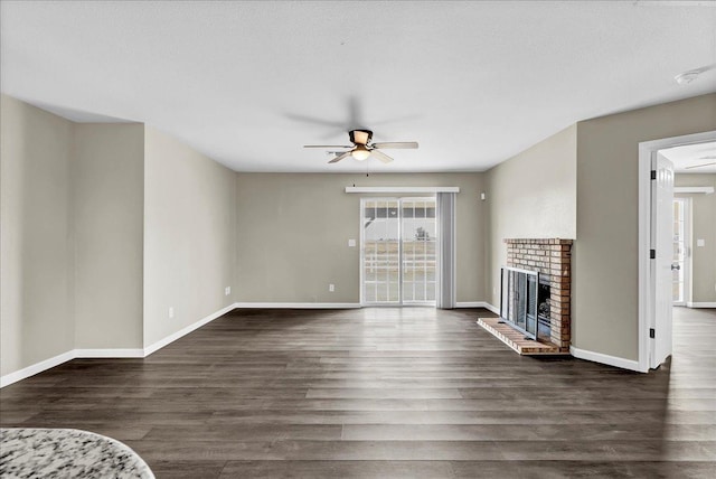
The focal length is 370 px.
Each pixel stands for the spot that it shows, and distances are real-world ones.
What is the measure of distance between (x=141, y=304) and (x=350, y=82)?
316 centimetres

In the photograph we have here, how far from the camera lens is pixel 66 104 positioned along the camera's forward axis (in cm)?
338

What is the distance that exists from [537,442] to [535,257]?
2.66m

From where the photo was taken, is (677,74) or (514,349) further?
(514,349)

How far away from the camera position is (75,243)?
12.7 feet

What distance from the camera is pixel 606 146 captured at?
3.68m

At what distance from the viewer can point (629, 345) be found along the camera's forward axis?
354cm

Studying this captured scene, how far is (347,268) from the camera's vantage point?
22.0 feet

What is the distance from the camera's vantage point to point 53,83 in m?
2.94

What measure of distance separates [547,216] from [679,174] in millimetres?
4265

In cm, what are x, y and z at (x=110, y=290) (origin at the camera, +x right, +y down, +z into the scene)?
(-264, 54, 389)

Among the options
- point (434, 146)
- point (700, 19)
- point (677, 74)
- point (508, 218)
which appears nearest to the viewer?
point (700, 19)

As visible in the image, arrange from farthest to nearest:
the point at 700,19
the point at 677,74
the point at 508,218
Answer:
1. the point at 508,218
2. the point at 677,74
3. the point at 700,19

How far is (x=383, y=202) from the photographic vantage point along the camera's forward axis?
22.3 feet

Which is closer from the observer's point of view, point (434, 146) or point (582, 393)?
point (582, 393)

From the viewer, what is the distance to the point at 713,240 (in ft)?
22.0

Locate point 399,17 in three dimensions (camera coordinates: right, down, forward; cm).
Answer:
(24, -126, 207)

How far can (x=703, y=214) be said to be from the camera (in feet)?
22.1

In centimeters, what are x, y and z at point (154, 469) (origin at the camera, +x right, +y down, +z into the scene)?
(-112, 126, 201)

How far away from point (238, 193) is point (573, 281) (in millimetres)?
5426

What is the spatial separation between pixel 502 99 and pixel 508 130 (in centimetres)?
104

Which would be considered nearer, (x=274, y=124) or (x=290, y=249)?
(x=274, y=124)

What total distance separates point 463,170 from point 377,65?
4.29 m
